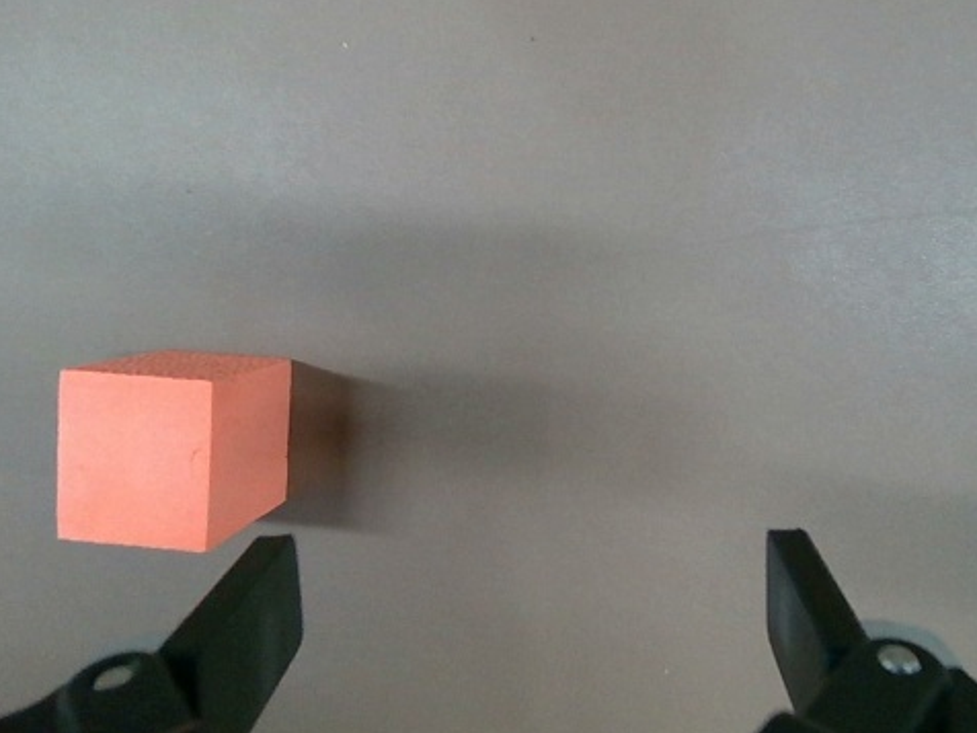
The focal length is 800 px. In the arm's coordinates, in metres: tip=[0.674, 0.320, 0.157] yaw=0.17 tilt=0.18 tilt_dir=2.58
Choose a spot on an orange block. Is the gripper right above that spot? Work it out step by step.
Orange block: at (169, 436)
Spot straight below the gripper: (611, 403)
Offset right in the image ≈ -0.150 m
Offset up in the image ≈ -0.002 m
Image right, in the arm's axes = (cos(yaw), sin(yaw)) = (cos(0.17), sin(0.17)) = (0.986, 0.169)
Image up, in the arm's axes = (-sin(yaw), cos(yaw)) = (-0.169, 0.986)
Move = offset right × image right + offset up × image up = -0.150 × (0.986, 0.169) + (-0.002) × (-0.169, 0.986) = (-0.148, -0.027) m
Target = tip + move = (0.674, 0.320) + (-0.148, -0.027) = (0.526, 0.293) m
Distance to move = √((-0.148)² + (-0.027)²) = 0.150 m
Lined up (within 0.02 m)? 0.150 ≥ 0.02, so no
